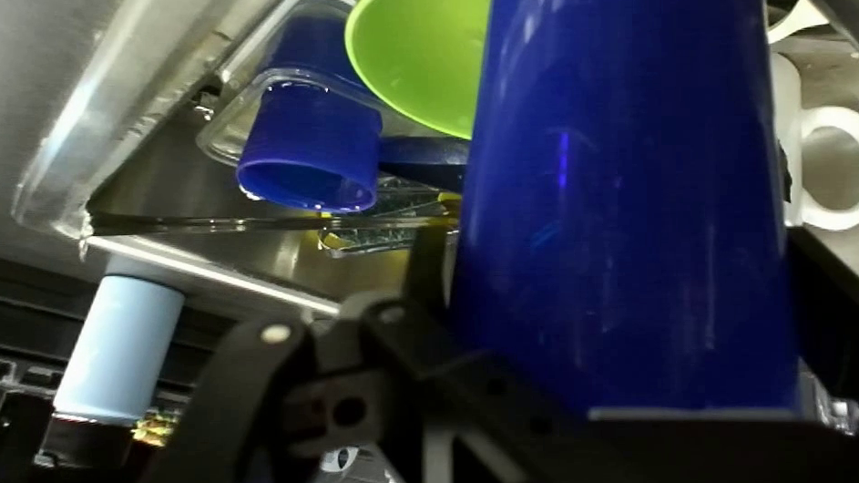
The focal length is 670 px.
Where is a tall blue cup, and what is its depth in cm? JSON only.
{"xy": [623, 81], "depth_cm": 13.1}
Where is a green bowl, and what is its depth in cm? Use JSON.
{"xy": [427, 45], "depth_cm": 30.8}
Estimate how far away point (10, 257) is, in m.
0.565
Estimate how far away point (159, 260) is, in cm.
49.0
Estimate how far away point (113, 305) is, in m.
0.563
